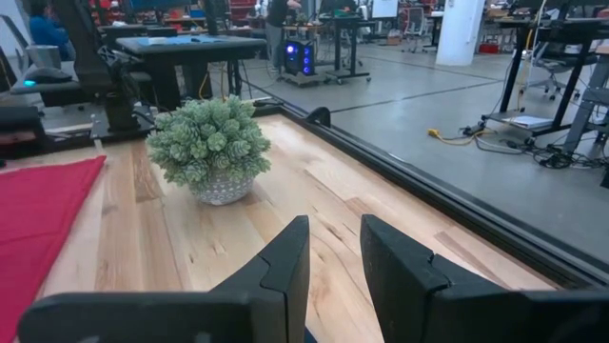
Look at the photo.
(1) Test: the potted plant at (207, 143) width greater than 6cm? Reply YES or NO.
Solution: YES
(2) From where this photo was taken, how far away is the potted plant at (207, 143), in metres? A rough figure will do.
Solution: Looks like 0.35m.
